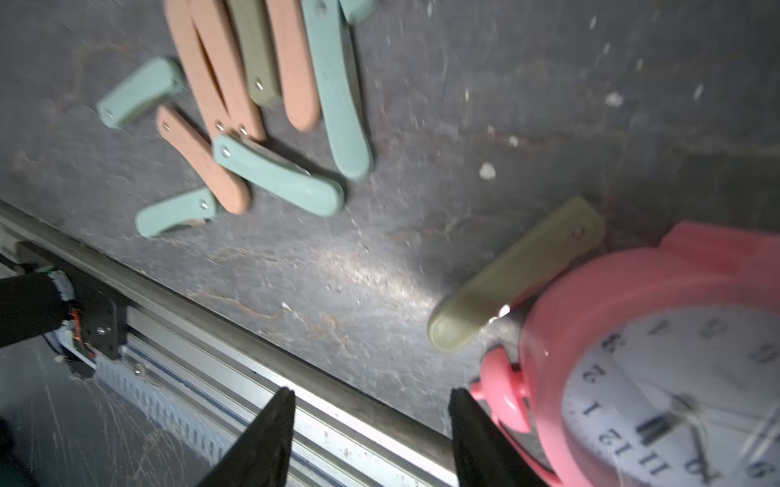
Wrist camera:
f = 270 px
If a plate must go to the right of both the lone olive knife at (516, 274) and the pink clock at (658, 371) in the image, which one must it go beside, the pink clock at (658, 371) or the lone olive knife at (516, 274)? the pink clock
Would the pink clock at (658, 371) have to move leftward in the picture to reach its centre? yes
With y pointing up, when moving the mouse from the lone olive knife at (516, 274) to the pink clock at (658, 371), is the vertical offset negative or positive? negative
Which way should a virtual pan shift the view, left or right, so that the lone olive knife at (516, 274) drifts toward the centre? right
